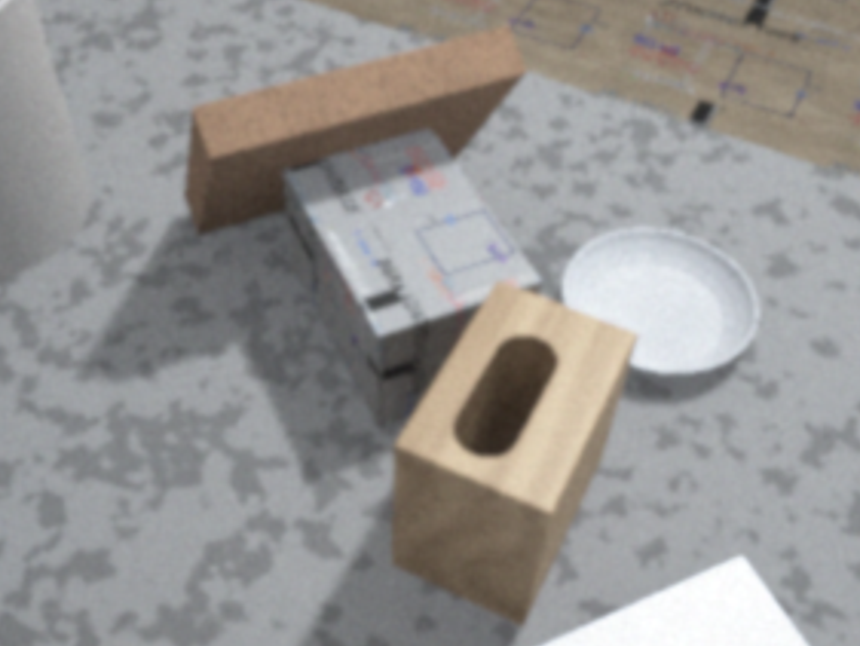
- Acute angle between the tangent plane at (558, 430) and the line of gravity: 90 deg
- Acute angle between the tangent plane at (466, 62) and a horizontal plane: 32 deg
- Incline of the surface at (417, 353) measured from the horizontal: 90 deg
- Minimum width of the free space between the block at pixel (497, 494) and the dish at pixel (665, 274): 3.0 cm
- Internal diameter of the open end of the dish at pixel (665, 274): 6.2 cm
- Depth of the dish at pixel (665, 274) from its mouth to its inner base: 0.8 cm
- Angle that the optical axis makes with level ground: 49 deg
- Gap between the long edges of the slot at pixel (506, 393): 1.6 cm
